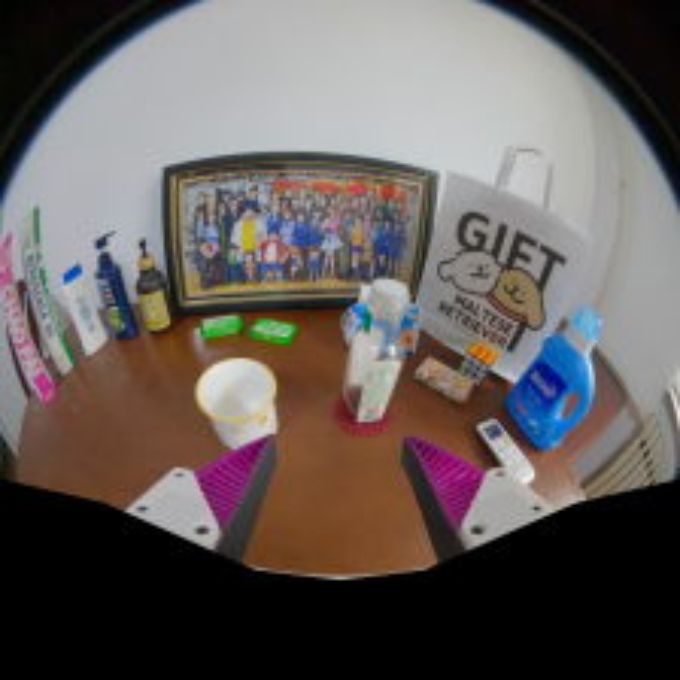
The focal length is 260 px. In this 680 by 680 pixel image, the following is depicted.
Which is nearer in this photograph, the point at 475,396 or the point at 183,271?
the point at 475,396

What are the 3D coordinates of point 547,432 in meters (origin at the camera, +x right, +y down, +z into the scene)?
(0.338, 0.154, 0.311)

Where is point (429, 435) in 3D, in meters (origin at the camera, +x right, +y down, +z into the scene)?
(0.132, 0.145, 0.364)

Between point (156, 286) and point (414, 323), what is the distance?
50.0 cm

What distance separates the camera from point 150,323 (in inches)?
17.40

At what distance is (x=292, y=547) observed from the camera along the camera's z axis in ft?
0.721

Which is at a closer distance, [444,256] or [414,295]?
[444,256]

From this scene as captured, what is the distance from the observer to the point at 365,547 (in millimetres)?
227

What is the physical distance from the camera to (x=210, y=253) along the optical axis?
1.603 feet

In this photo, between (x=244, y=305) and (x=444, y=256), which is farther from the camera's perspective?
(x=244, y=305)

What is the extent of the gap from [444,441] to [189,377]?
0.424m

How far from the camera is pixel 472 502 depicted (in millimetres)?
74

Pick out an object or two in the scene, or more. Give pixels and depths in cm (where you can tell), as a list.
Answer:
- clear plastic water bottle (374, 353)
- blue detergent bottle (560, 380): 29.1 cm
- pale yellow cup (238, 399): 33.7 cm
- white gift bag (505, 268): 39.3 cm
- wooden table (320, 487): 28.8 cm

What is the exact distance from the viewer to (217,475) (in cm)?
9.6

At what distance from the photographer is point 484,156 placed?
0.514 meters

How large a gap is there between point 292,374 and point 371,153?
50.3 centimetres

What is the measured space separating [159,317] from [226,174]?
1.048 ft

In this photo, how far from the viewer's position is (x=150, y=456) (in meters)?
0.267
